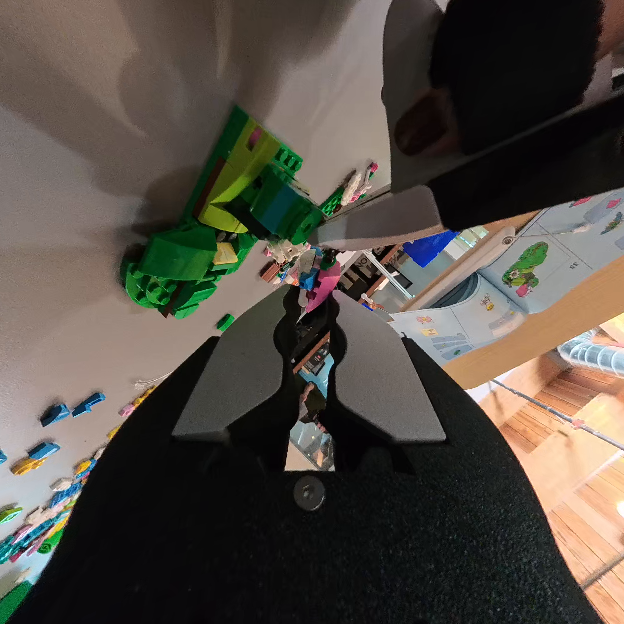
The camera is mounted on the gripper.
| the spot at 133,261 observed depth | 98 mm |
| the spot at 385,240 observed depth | 89 mm |
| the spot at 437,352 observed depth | 504 mm |
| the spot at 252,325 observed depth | 99 mm |
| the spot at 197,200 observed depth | 97 mm |
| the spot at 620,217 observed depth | 330 mm |
